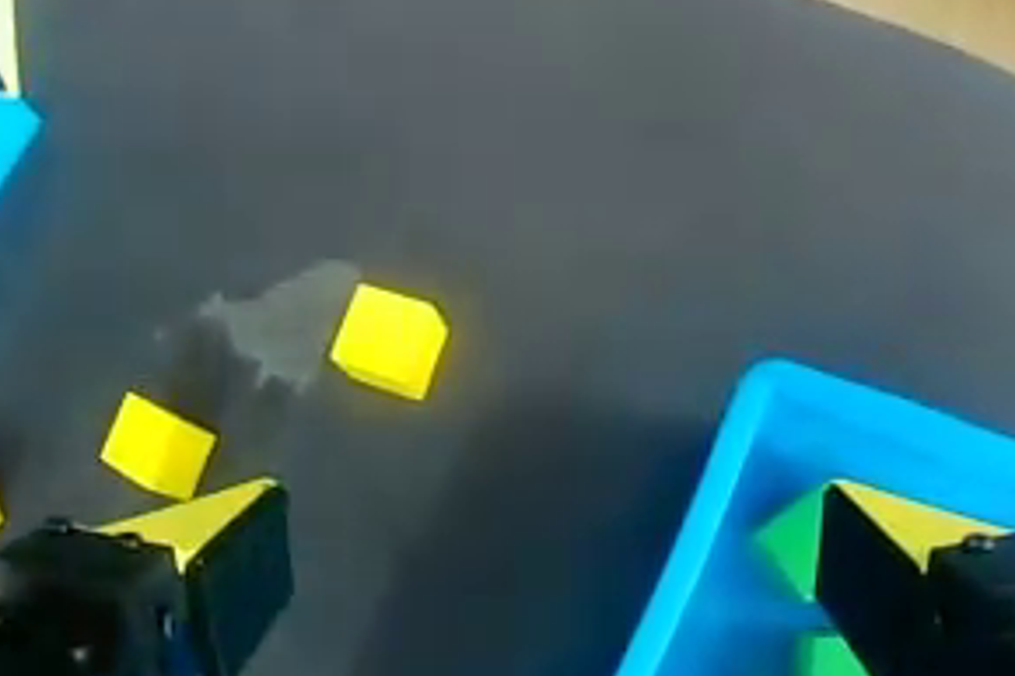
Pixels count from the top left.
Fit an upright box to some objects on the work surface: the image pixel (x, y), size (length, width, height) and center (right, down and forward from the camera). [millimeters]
1. yellow cube: [390, 341], [34, 34, 29], [-41, 4, 274] mm

